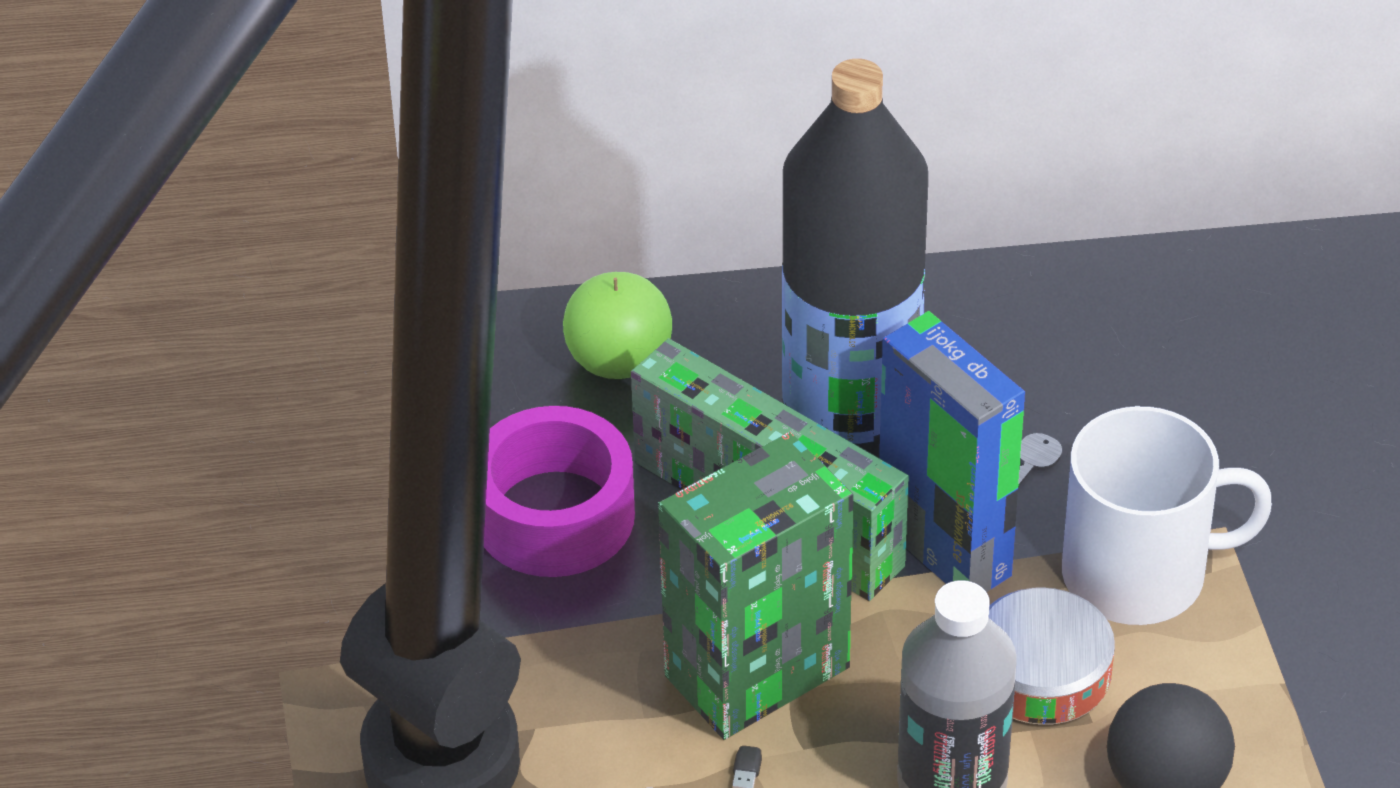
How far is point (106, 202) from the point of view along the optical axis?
1.576 meters

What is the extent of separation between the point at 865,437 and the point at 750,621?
214mm

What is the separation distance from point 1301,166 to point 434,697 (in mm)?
965

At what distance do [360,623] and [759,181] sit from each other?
703 millimetres

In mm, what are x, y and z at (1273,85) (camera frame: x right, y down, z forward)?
(421, -227, 2642)

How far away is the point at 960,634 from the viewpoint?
2.019 m

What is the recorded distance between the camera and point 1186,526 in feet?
7.088

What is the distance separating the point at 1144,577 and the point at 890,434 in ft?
0.582

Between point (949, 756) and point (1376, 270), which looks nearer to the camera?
point (949, 756)

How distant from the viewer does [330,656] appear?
9.904ft

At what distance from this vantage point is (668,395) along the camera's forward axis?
224.3 centimetres

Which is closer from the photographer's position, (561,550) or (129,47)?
(129,47)

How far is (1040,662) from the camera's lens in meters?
2.154

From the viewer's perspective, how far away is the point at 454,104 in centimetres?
178.7

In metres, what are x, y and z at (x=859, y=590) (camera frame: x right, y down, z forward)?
(0.099, 0.122, 2.233)

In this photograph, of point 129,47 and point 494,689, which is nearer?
point 129,47

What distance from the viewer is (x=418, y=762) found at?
6.918 ft
